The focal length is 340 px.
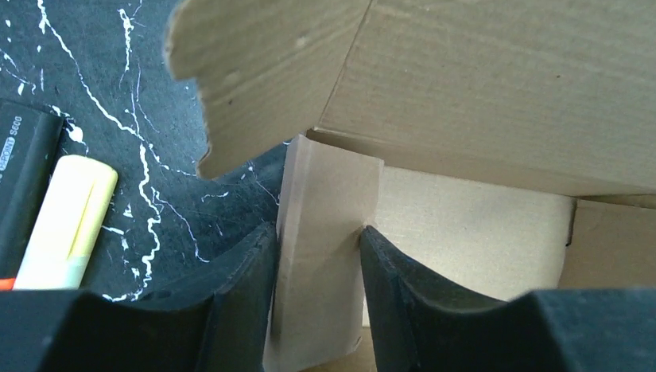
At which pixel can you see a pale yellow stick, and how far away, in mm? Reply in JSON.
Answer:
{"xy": [68, 218], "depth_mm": 142}

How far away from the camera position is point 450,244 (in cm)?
19.4

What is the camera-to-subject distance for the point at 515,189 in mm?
200

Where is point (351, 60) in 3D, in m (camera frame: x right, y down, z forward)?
(0.006, -0.032, 0.090)

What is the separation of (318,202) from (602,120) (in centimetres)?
9.9

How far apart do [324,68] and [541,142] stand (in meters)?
0.091

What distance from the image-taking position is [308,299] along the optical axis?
0.442ft

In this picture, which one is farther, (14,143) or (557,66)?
(14,143)

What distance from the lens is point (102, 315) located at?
0.034 metres

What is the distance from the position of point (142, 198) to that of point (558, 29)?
0.169m

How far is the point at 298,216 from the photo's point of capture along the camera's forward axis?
4.99 inches

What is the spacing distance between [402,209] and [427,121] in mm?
79

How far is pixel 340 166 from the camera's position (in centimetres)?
13.9

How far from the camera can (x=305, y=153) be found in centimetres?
12.7

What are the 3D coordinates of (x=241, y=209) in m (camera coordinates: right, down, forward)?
(-0.043, 0.012, 0.171)

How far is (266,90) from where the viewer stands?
2.96 inches

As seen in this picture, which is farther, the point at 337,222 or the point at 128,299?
the point at 128,299
